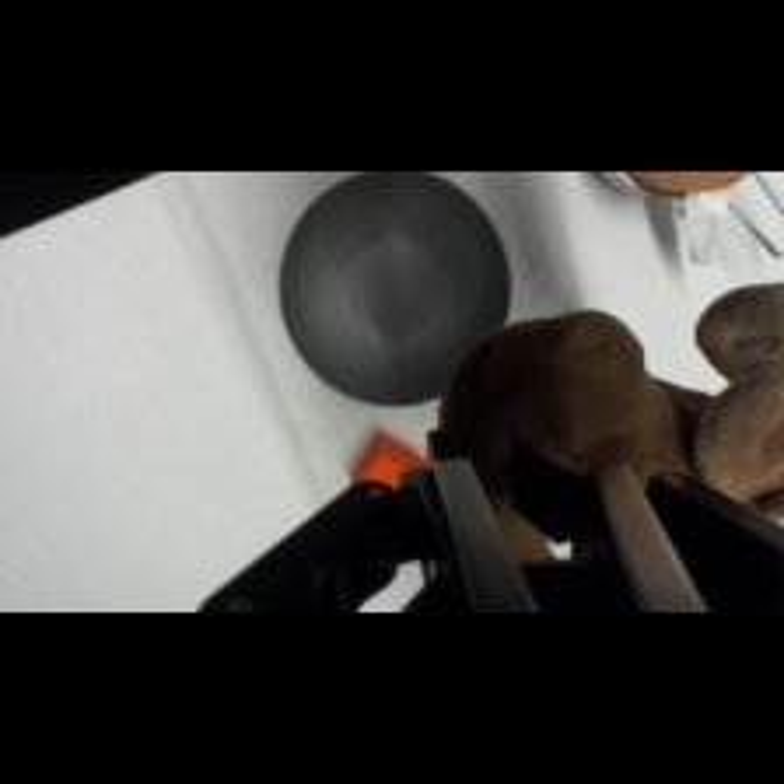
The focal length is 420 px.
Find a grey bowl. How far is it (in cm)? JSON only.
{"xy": [393, 285], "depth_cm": 37.4}
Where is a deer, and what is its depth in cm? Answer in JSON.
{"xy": [579, 393], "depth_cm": 13.8}
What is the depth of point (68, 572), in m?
0.434
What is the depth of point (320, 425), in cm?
40.9
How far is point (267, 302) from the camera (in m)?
0.379
